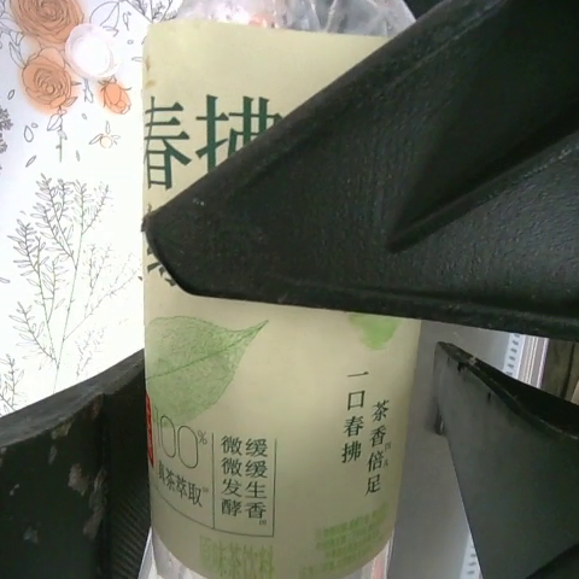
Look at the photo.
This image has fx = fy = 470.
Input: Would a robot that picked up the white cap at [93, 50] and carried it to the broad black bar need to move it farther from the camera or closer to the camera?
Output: Closer.
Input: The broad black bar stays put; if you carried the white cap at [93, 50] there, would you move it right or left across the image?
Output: Right.
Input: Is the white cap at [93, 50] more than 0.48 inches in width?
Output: Yep.
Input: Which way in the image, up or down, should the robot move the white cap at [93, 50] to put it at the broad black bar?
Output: Down.
